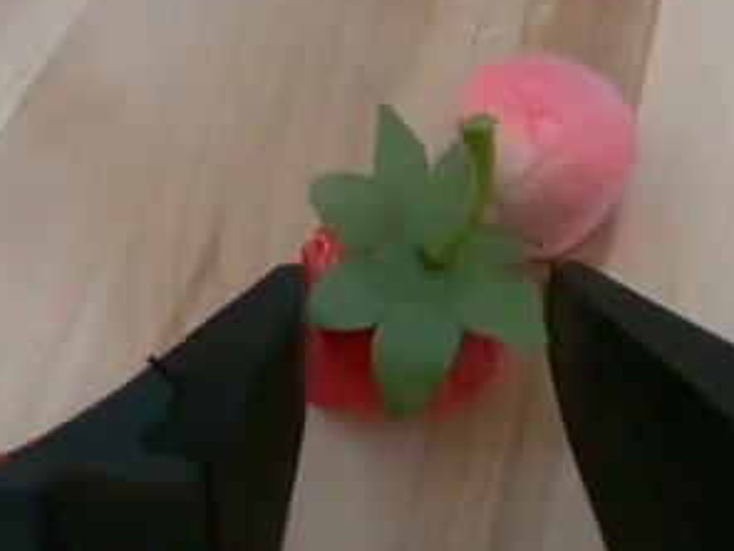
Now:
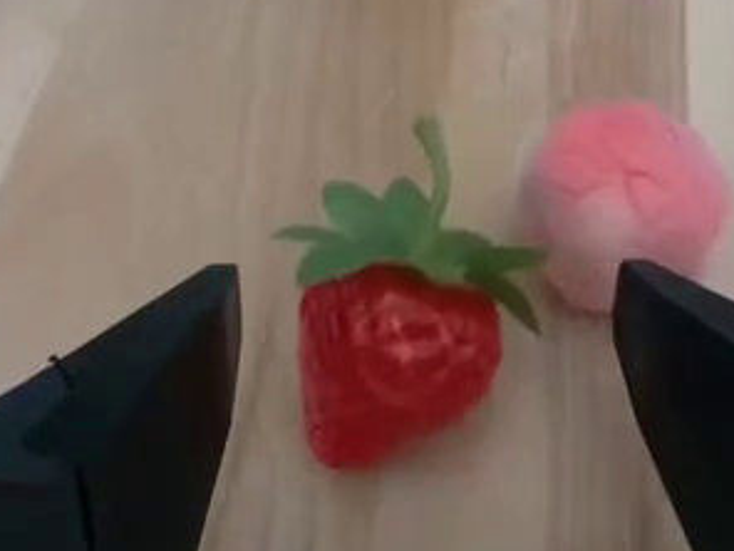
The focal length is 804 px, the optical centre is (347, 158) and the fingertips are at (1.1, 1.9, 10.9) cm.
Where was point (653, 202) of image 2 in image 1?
[550, 137]
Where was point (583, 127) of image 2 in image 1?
[506, 74]
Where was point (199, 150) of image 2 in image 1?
[189, 89]
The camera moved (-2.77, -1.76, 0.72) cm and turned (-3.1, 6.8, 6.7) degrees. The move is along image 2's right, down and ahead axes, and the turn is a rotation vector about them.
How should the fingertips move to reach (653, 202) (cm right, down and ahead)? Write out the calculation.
In image 1: (550, 137)
Lens distortion: small
With the camera's turn undone = (550, 137) rotated by (3.1, -6.8, -6.7) degrees = (445, 77)
Shift in x = 445 − 653 = -208 px
Pixels from centre = 445 − 347 = 98 px
Depth = (focal length × move right − pixels from centre × move ahead) ÷ shift = (804 × (-2.77) − 98 × 0.72) ÷ (-208) = (-2227.08 − 70.56) ÷ (-208) = -2297.64 ÷ (-208) = 11.0 cm
Right of the camera = (x − centre x) × depth ÷ focal length = (653 − 347) × 11.0 ÷ 804 = 4.2 cm
Down from the camera = (y − centre y) × depth ÷ focal length = (202 − 158) × 11.0 ÷ 804 = 0.6 cm
From the fingertips = (right, down, depth) − fingertips = (4.2, 0.6, 11.0) − (1.1, 1.9, 10.9) = (3.1, -1.3, 0.1) cm
Would closing now pinch that exact spot? maybe
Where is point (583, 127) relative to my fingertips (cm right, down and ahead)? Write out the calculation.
In image 1: (506, 74)
Lens distortion: small
With the camera's turn undone = (506, 74) rotated by (3.1, -6.8, -6.7) degrees = (396, 19)
Shift in x = 396 − 583 = -187 px
Pixels from centre = 396 − 347 = 49 px
Depth = (focal length × move right − pixels from centre × move ahead) ÷ shift = (804 × (-2.77) − 49 × 0.72) ÷ (-187) = (-2227.08 − 35.28) ÷ (-187) = -2262.36 ÷ (-187) = 12.1 cm
Right of the camera = (x − centre x) × depth ÷ focal length = (583 − 347) × 12.1 ÷ 804 = 3.6 cm
Down from the camera = (y − centre y) × depth ÷ focal length = (127 − 158) × 12.1 ÷ 804 = -0.5 cm
From the fingertips = (right, down, depth) − fingertips = (3.6, -0.5, 12.1) − (1.1, 1.9, 10.9) = (2.5, -2.4, 1.2) cm
Would closing now pinch that exact spot? no
